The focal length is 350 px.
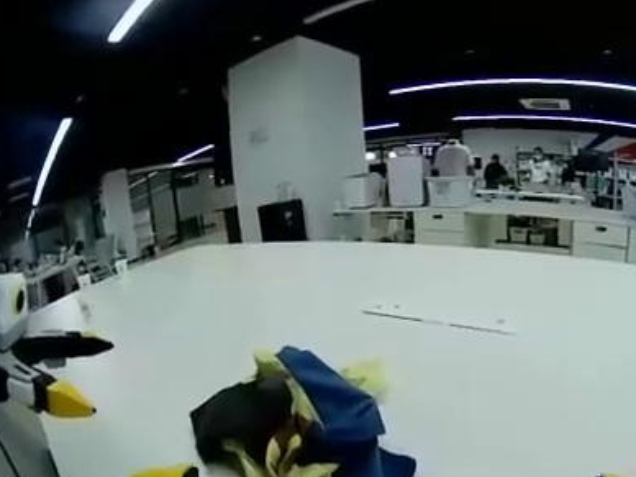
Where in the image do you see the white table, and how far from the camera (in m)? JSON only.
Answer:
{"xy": [586, 387], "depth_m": 0.290}

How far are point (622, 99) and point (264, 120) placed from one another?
5.571m

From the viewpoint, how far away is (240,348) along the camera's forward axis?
21.95 inches

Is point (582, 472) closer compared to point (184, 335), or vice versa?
point (582, 472)

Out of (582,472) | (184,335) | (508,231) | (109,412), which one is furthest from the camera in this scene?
(508,231)

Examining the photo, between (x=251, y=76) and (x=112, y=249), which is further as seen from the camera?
(x=112, y=249)

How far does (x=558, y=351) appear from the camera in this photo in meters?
0.384

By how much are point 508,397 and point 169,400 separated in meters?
0.444

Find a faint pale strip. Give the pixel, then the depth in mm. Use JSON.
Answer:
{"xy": [438, 322], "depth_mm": 544}

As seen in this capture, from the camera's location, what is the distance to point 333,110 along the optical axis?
10.778 feet

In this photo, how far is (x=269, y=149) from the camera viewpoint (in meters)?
3.204

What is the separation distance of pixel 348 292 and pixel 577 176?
570.7cm

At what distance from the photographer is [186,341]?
2.022 ft

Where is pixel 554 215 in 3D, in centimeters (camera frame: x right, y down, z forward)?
(156.7, -23.4, 194.9)

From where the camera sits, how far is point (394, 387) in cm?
38.0

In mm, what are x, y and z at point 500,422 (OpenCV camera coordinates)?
(183, 184, 279)

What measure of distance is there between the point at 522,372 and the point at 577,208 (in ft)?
9.023

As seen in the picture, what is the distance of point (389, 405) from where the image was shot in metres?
0.346

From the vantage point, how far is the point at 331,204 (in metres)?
3.223
